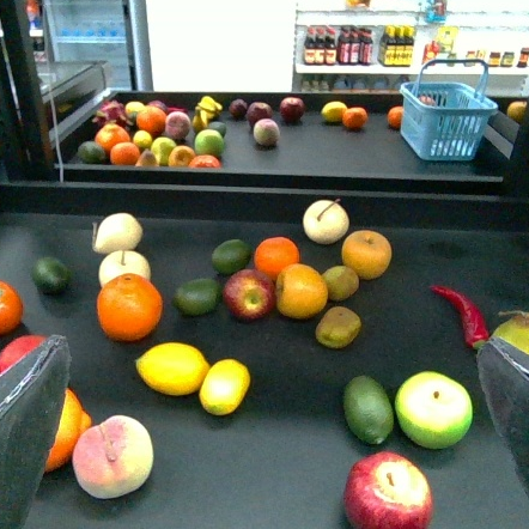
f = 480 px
[request] Camera distance of the orange? Report lengths in cm. Round it.
[reply] ~69 cm
[request] Camera distance of the shelf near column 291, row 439? Report lengths in cm. Round it.
[reply] ~57 cm
[request] Camera distance of the peach? Report lengths in cm. Round it.
[reply] ~49 cm
[request] Camera distance of the smaller long yellow fruit? Report lengths in cm. Round it.
[reply] ~59 cm
[request] How much jaw opening does the smaller long yellow fruit require? Report lengths in cm. Round it.
[reply] ~6 cm
